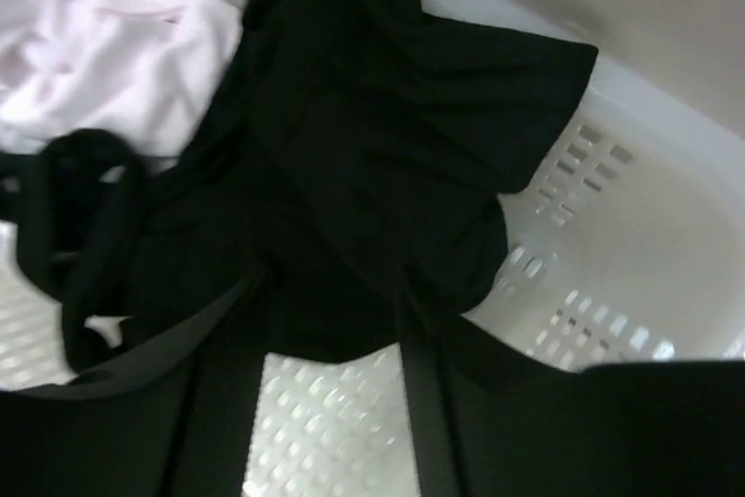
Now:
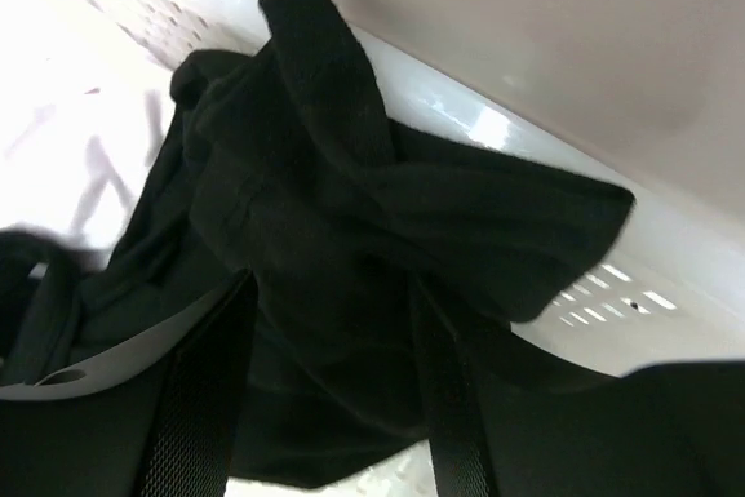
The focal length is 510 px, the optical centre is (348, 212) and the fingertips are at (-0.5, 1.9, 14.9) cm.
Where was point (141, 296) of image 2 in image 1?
[200, 194]
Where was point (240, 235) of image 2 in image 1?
[298, 128]
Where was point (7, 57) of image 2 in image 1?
out of view
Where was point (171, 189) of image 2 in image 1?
[231, 101]
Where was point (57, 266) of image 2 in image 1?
[127, 171]
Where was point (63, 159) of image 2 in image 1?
[143, 75]
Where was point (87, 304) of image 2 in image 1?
[153, 201]
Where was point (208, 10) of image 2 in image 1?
out of view
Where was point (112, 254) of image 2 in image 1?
[179, 157]
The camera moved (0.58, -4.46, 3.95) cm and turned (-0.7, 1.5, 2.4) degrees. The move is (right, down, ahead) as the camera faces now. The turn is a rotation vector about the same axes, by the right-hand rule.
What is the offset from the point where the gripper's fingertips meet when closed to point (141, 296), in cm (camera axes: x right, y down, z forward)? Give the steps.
Same point in image 1: (200, 194)
Lens distortion: small
With the camera's turn undone = (200, 194) rotated by (0.7, -1.5, -2.4) degrees = (185, 194)
Disparity in y = 194 − 296 = -102 px
Pixels from centre = 194 − 212 = -18 px
Depth = (focal length × move down − pixels from centre × move ahead) / disparity = (510 × (-4.46) − (-18) × 3.95) / (-102) = (-2274.6 − (-71.1)) / (-102) = -2203.5 / (-102) = 21.6 cm
Right of the camera = (x − centre x) × depth / focal length = (141 − 348) × 21.6 / 510 = -8.8 cm
Down from the camera = (y − centre y) × depth / focal length = (296 − 212) × 21.6 / 510 = 3.6 cm
From the fingertips = (right, down, depth) − fingertips = (-8.8, 3.6, 21.6) − (-0.5, 1.9, 14.9) = (-8.3, 1.7, 6.7) cm
Between the fingers? no
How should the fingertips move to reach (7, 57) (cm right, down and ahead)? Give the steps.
Same point in image 1: out of view, so can't triangulate
Depth by eye ≈ 19.8 cm
Right of the camera ≈ -13.5 cm
Down from the camera ≈ -6.1 cm
From the fingertips = (right, down, depth) − fingertips = (-13.5, -6.1, 19.8) − (-0.5, 1.9, 14.9) = (-13.0, -8.0, 4.9) cm
Between the fingers? no
